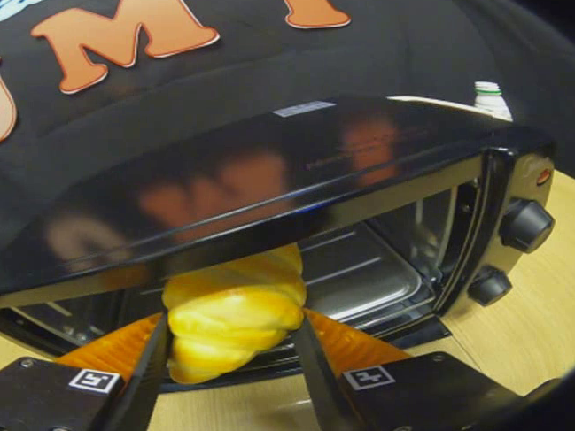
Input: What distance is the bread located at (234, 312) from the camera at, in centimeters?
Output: 11.6 cm
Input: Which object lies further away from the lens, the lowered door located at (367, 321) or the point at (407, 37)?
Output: the point at (407, 37)
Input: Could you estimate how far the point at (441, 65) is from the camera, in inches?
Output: 26.3 in
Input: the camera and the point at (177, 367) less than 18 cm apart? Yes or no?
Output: yes
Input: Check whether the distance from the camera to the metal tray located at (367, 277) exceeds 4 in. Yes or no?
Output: yes
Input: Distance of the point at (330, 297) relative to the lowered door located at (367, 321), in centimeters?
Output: 3.4 cm
